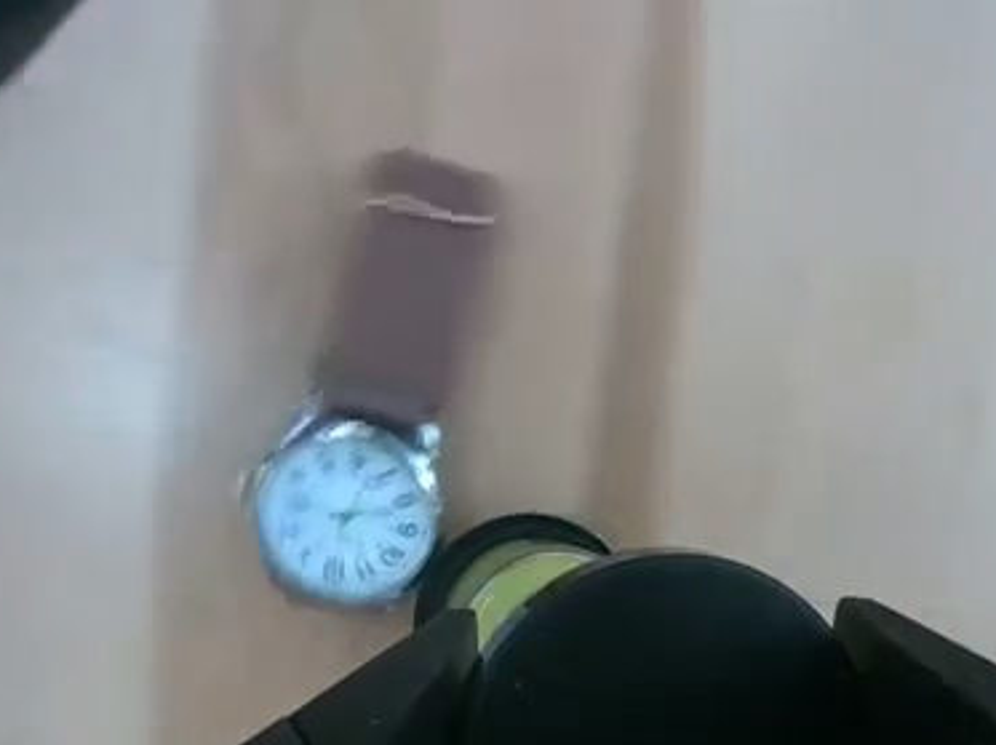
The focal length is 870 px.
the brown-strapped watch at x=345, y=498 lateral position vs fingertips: left 2.3 inches
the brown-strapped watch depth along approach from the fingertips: 2.5 inches
